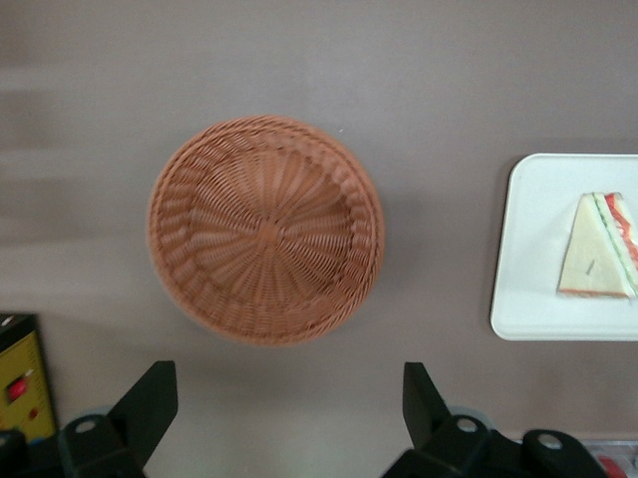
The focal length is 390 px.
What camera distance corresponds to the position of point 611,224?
0.522 m

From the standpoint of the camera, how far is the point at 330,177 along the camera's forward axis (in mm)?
494

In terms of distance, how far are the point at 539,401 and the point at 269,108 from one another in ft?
1.948

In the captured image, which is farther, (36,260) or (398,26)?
(36,260)

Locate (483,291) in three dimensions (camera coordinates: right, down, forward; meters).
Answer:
(0.232, 0.067, 0.552)

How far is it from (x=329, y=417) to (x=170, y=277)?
0.331 meters

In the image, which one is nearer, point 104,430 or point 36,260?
point 104,430

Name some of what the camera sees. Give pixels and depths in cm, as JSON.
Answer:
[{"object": "tray", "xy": [538, 250], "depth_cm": 53.3}, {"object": "basket", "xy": [266, 229], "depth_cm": 51.8}, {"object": "sandwich", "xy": [596, 262], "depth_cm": 53.6}]

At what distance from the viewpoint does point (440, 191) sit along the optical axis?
516mm

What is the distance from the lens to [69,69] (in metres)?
0.478

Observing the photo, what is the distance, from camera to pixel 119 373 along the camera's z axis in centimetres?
59.1

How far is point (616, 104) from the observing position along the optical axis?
485 millimetres

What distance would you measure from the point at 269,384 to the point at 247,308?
0.142 metres

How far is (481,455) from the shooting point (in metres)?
0.094

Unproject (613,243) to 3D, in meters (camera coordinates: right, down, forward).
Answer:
(0.402, -0.001, 0.529)

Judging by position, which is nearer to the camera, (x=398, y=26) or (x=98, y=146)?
(x=398, y=26)

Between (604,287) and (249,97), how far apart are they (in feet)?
1.818

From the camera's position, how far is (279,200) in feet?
1.666
